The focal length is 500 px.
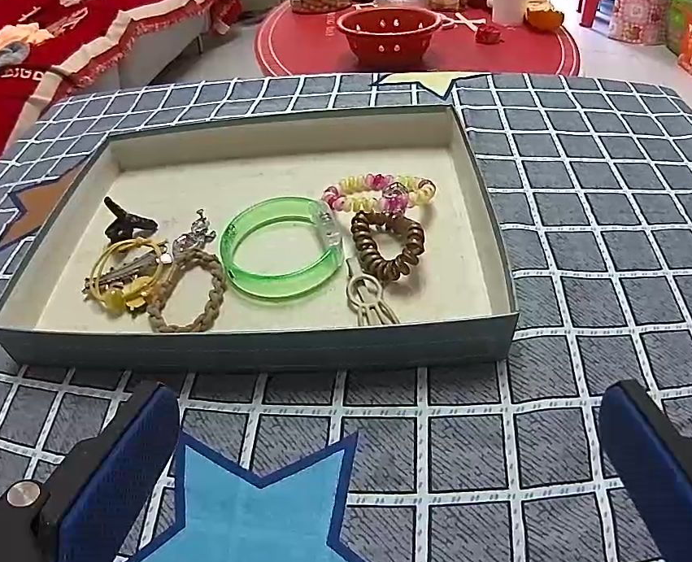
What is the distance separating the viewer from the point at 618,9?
1.939 metres

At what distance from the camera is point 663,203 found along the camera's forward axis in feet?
1.006

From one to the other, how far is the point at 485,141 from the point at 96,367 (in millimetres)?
324

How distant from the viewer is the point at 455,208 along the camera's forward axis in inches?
12.64

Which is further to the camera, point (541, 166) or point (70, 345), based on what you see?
point (541, 166)

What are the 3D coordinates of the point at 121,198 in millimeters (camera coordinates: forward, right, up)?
(364, -178, 62)

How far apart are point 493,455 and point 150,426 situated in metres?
0.156

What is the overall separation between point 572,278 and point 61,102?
23.99 inches

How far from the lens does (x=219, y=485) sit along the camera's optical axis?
204mm

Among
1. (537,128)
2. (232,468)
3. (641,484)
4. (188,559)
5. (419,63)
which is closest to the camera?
(641,484)

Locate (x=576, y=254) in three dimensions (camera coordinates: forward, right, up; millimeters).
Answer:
(283, 141, 15)

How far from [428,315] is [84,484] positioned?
0.684ft

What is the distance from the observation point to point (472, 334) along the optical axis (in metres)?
0.221

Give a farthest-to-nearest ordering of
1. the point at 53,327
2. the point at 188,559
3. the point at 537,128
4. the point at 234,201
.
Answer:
the point at 537,128
the point at 234,201
the point at 53,327
the point at 188,559

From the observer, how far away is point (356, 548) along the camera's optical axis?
0.593 ft

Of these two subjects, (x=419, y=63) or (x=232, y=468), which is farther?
(x=419, y=63)

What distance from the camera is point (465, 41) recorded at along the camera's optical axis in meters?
0.870

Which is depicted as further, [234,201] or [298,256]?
[234,201]

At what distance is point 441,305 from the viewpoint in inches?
10.41

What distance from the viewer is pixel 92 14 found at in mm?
1343

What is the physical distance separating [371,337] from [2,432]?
0.215m

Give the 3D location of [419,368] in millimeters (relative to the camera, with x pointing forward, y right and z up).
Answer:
(239, 35, -43)

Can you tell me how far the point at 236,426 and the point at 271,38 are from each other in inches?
37.11
